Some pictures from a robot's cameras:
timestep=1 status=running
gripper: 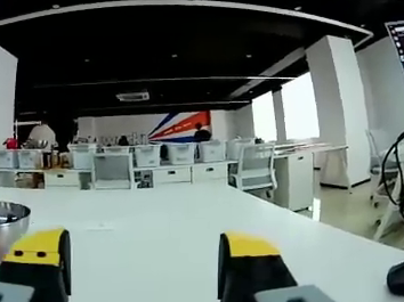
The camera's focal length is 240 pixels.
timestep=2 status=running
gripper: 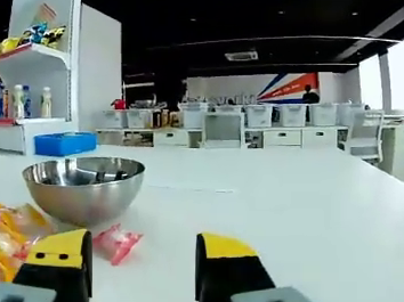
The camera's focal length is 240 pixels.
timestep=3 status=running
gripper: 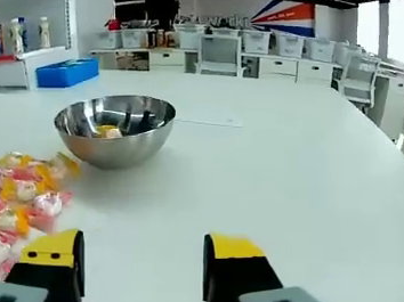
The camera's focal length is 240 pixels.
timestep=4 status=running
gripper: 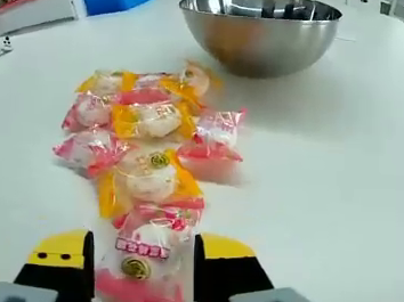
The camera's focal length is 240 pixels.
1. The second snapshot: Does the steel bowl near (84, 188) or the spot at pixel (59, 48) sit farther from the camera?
The spot at pixel (59, 48)
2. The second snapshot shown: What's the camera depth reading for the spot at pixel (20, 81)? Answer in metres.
Roughly 1.14 meters
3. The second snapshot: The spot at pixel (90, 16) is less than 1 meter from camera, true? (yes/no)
No
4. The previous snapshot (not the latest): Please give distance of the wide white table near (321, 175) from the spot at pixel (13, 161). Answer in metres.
Roughly 0.55 meters
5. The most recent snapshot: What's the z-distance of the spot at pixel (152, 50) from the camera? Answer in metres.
Roughly 0.38 meters
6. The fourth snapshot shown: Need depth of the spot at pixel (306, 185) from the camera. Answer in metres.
Roughly 0.17 meters
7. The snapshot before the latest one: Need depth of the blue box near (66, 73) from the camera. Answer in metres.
Roughly 0.84 meters
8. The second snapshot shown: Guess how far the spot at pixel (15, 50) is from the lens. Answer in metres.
Roughly 0.84 meters
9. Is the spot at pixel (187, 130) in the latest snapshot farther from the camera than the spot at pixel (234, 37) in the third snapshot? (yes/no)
No
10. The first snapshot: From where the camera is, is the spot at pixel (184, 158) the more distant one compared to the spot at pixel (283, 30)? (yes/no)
No
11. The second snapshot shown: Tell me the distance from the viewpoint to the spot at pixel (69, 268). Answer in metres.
Roughly 0.06 meters
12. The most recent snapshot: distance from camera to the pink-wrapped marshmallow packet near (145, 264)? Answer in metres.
Roughly 0.10 meters
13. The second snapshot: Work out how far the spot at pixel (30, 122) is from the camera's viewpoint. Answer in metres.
Roughly 0.89 meters
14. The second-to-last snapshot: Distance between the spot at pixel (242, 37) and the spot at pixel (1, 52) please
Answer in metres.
Roughly 2.06 meters
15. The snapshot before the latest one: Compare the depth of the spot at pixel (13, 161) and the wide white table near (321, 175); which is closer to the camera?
The spot at pixel (13, 161)
